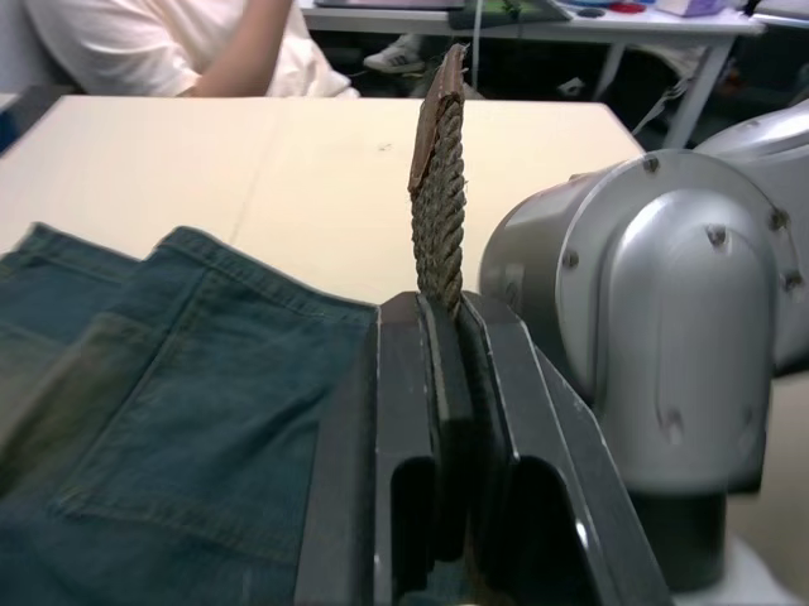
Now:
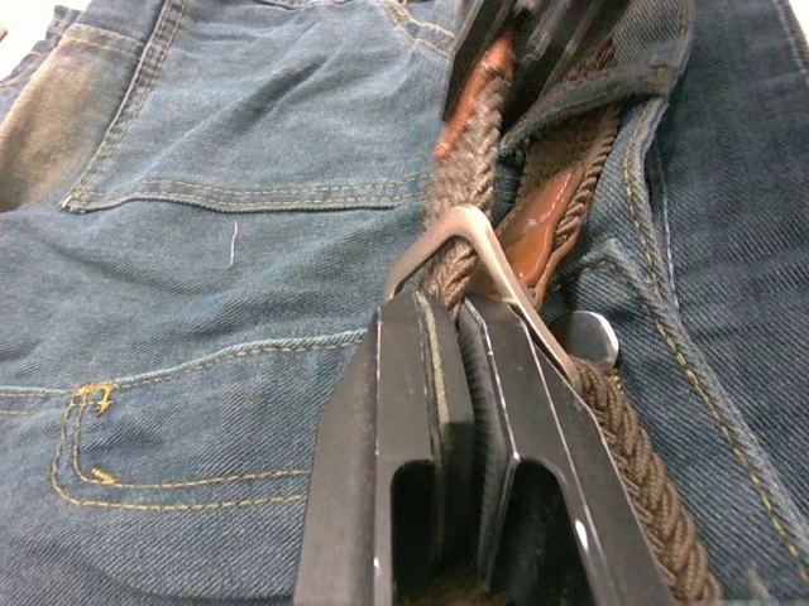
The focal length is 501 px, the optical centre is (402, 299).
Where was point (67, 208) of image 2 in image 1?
[62, 510]
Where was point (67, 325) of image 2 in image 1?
out of view
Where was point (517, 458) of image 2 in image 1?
on the gripper
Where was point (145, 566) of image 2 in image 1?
out of view
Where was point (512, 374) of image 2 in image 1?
on the gripper
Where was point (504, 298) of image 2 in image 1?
moved
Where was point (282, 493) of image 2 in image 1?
out of view
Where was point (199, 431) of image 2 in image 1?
out of view
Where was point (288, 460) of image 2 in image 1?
out of view
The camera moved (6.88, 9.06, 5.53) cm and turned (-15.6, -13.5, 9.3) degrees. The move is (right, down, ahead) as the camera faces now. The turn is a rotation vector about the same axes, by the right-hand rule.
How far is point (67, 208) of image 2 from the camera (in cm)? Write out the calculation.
Same point in image 1: (62, 510)
Lens distortion: small
With the camera's turn undone = (62, 510) rotated by (15.6, 13.5, -9.3) degrees = (252, 383)
Shift in x = 252 - 67 = 185 px
Pixels from centre = 252 - 402 = -150 px
Depth = (focal length × move right - pixels from centre × move ahead) / shift = (501 × 6.88 - (-150) × 5.53) / 185 = (3446.88 - (-829.5)) / 185 = 4276.38 / 185 = 23.1 cm
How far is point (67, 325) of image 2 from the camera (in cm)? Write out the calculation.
Same point in image 1: out of view, so can't triangulate
Depth by eye ≈ 18.7 cm
